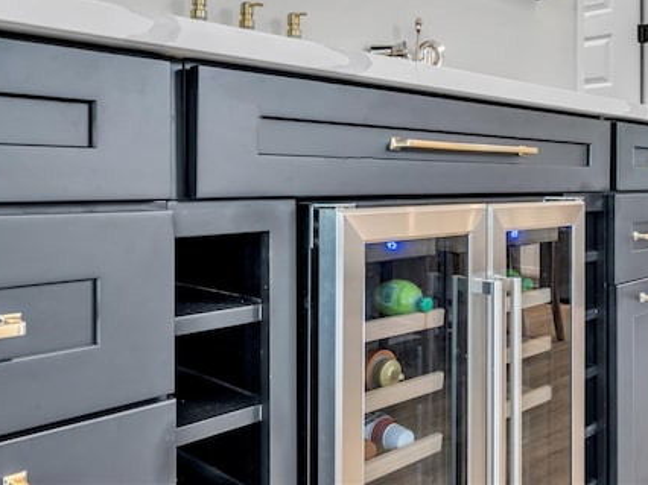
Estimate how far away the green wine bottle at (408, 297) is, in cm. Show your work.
Edges: (376, 304), (432, 298)
Physical span ≈ 7.7 cm
Span in pixels = √((432 − 376)² + (304 − 298)²) = 56 px
Focal length ≈ 700 px
Depth = focal length × physical span / span in pixels = 700 × 7.7 / 56 = 96.2 cm
